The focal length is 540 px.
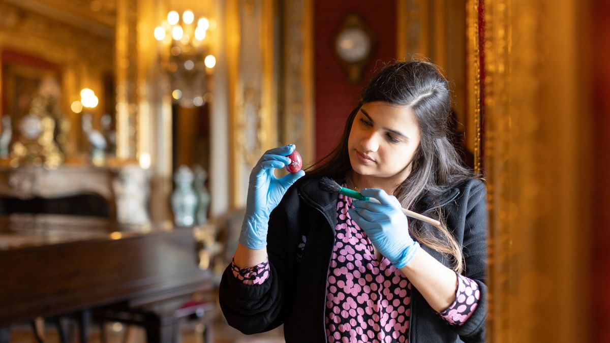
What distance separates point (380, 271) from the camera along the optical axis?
3.76 ft

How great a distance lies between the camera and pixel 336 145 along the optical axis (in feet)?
4.45

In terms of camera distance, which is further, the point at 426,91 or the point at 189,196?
the point at 189,196

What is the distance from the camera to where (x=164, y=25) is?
5629 millimetres

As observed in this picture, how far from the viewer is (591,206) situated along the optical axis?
479 mm

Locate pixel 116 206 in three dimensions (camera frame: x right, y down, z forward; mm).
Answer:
(-1961, 359, 5598)

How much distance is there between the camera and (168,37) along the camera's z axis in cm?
561

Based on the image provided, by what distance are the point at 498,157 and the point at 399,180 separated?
65 centimetres

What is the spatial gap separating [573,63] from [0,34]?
586 cm

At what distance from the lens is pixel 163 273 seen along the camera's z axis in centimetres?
310

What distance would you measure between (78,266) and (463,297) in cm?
216

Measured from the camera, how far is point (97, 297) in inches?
106

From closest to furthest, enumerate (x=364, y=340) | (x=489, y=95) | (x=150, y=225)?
(x=489, y=95) → (x=364, y=340) → (x=150, y=225)

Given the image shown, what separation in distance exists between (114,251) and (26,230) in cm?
216

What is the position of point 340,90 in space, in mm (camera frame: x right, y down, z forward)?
(383, -881, 5840)

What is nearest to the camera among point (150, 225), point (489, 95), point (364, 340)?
point (489, 95)

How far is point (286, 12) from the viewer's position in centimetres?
583

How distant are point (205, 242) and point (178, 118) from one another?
143 cm

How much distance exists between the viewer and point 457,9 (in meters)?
5.23

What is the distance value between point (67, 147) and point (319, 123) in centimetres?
270

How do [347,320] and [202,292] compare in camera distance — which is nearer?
[347,320]

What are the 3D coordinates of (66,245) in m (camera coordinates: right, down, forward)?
(-1.15, 0.36, 2.61)

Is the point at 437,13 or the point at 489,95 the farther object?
the point at 437,13
